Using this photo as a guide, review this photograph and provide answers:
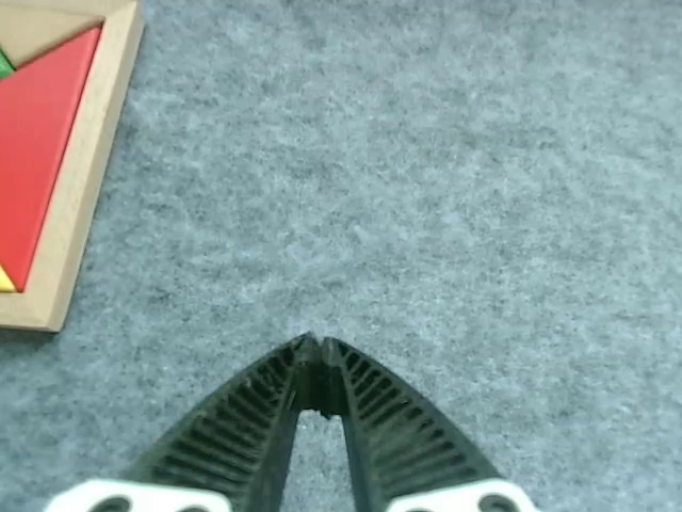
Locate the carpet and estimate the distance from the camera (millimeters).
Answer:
(426, 160), 170 millimeters

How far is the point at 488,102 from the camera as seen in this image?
17.9cm

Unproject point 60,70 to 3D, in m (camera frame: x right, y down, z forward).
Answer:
(-0.099, -0.063, 0.162)

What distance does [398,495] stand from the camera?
3.02 inches

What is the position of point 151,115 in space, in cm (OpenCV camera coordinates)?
(-7.1, -5.0, 17.1)

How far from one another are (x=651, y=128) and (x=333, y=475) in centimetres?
16.5

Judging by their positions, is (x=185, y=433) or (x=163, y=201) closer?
(x=185, y=433)

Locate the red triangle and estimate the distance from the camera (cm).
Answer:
(43, 160), 15.2 cm

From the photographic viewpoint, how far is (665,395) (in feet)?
0.486

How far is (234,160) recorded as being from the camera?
16.6cm

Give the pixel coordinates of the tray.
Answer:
(75, 213)

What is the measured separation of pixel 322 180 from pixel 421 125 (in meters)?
0.042

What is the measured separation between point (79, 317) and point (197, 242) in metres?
0.041

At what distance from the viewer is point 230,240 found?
0.157 metres

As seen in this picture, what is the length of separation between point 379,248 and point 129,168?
0.089 meters

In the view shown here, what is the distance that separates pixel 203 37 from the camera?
0.182 meters

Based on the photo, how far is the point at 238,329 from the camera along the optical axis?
149mm

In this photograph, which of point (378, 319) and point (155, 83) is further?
point (155, 83)

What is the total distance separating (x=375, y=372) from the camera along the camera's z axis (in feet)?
0.355

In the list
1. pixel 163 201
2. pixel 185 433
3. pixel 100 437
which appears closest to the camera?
pixel 185 433
